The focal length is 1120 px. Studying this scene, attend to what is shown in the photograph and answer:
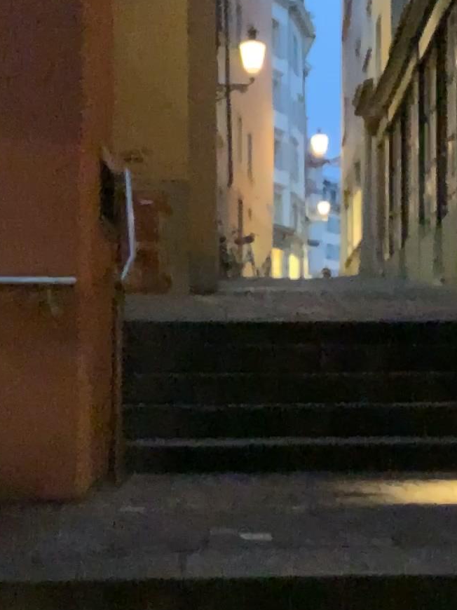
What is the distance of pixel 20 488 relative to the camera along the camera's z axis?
4224 mm

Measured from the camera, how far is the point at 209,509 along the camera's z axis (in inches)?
151

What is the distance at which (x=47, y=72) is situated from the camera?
14.4 ft

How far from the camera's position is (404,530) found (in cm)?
348

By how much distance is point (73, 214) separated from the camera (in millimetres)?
4368

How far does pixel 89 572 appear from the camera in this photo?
292 centimetres

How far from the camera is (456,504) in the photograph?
3992 millimetres

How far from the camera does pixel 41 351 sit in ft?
14.1
